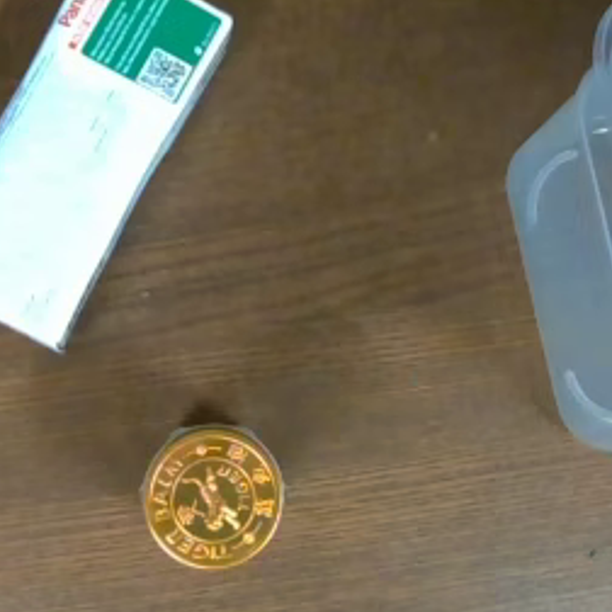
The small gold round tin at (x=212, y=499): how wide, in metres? approx. 0.038 metres
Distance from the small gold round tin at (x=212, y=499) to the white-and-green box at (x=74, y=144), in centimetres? approx. 11.7 centimetres
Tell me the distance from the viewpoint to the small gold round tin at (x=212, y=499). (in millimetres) approx. 217 millimetres
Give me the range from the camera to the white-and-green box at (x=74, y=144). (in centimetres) approx. 24.4 centimetres
